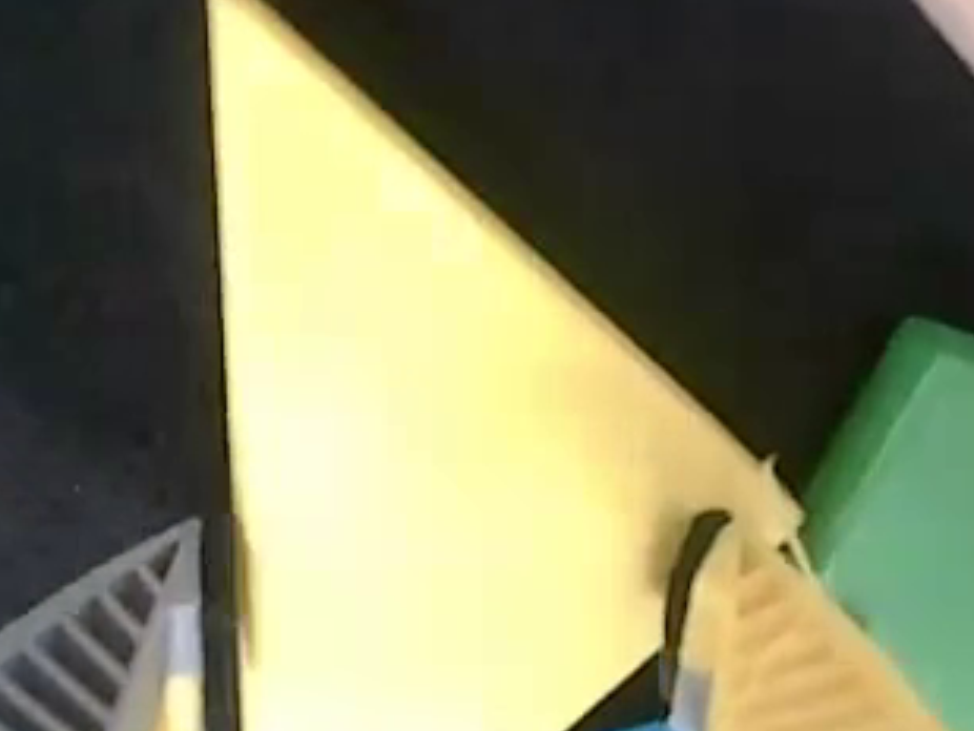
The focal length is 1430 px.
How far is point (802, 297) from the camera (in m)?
0.11
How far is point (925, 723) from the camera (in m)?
0.10
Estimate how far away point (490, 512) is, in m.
0.12
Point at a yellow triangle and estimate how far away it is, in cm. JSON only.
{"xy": [474, 474], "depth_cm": 11.5}
